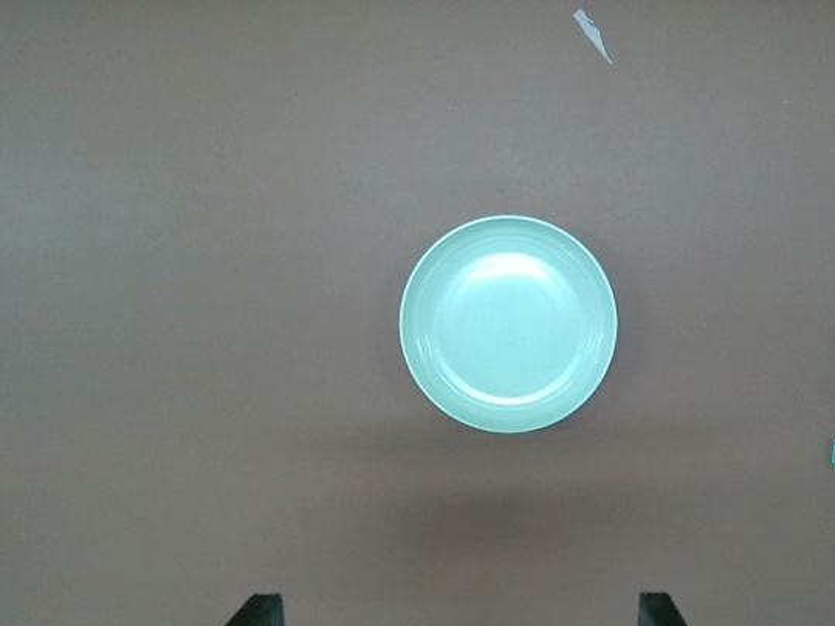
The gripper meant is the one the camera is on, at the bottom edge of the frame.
remaining gripper advance to the round mint-green plate at pixel x=507, y=310? Answer: 408 millimetres
From what the wrist cam shows, up or down to be dead-on the round mint-green plate at pixel x=507, y=310? Answer: up
Quick one: is the round mint-green plate at pixel x=507, y=310 leftward of the tool tip? Write 1 for yes and 0 for no. Answer: 0
